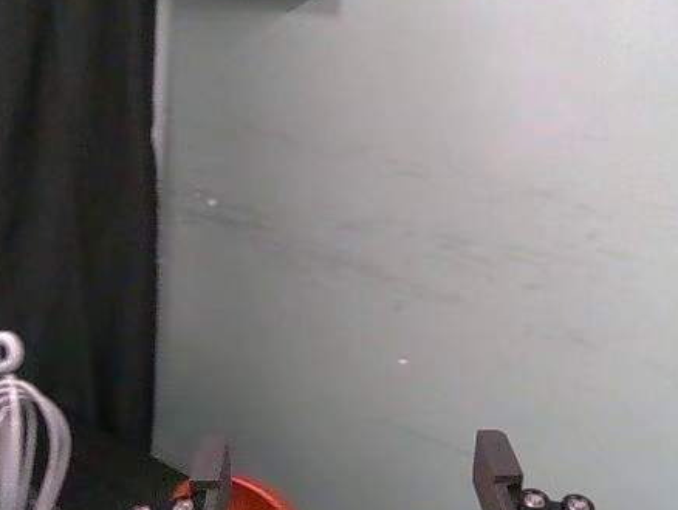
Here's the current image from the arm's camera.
The surface at (479,174) is at a depth of 0.681 meters.
Comparing the surface at (14,329) and the surface at (132,472), the more distant object is the surface at (14,329).
Of the two, the surface at (601,295) and the surface at (31,154), the farther is the surface at (31,154).
As the crow flies, the surface at (132,472) to the surface at (132,155) is 0.455 meters.
The estimated depth of the surface at (188,138) from the camera is 0.861 meters.
The depth of the surface at (132,155) is 0.846 meters.
